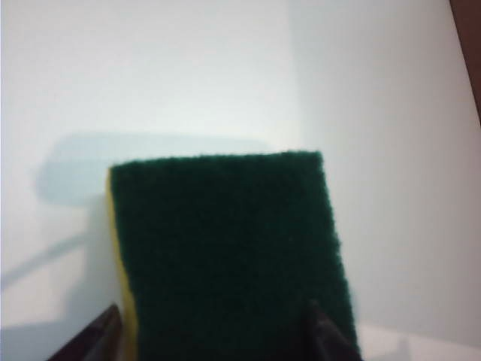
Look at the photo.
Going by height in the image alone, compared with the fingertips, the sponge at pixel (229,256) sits higher.
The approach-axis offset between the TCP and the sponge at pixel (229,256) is 0.9cm.
